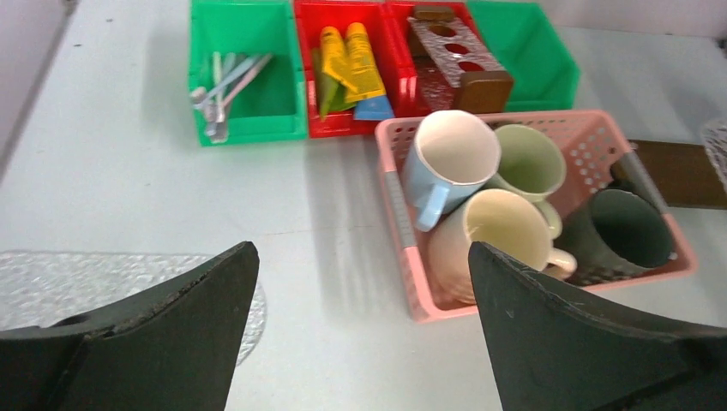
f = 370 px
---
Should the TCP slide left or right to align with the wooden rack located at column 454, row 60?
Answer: Right.
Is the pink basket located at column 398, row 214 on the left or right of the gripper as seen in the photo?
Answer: From what I can see, right.
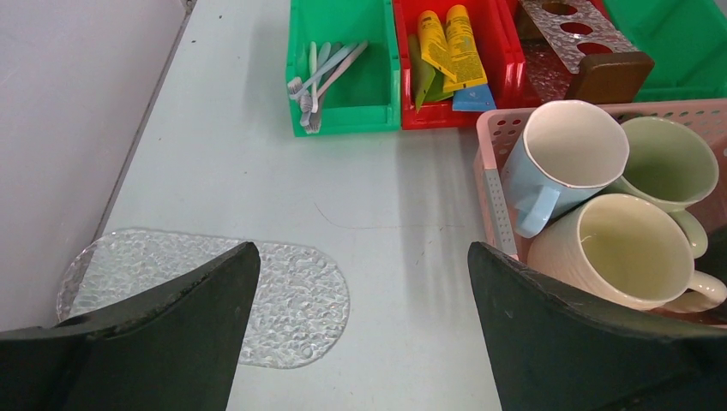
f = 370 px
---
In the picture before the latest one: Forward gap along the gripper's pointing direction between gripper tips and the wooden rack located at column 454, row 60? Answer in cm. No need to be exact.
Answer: 32 centimetres from the fingertips.
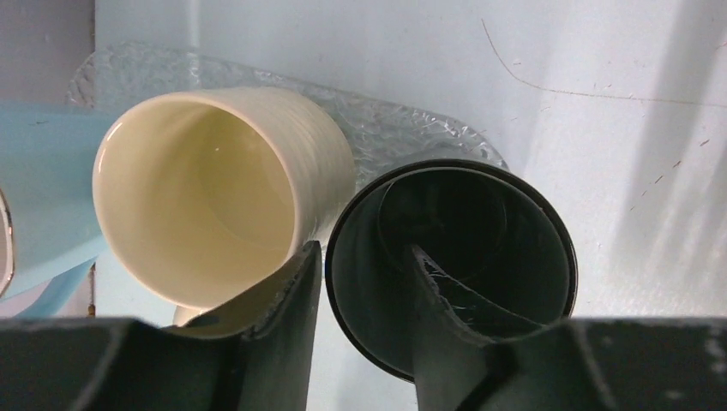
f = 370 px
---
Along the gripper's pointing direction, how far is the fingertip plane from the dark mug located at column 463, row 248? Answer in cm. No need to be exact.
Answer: Roughly 4 centimetres ahead of the tips.
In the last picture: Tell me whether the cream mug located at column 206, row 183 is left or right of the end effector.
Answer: The answer is left.
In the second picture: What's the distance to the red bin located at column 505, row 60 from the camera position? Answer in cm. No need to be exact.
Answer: Estimated at 39 centimetres.
